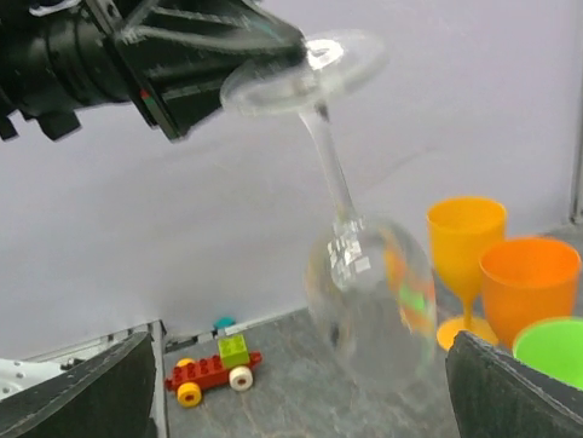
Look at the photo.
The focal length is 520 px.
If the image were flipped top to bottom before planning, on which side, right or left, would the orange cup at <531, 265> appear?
right

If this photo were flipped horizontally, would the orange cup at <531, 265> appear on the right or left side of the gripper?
left

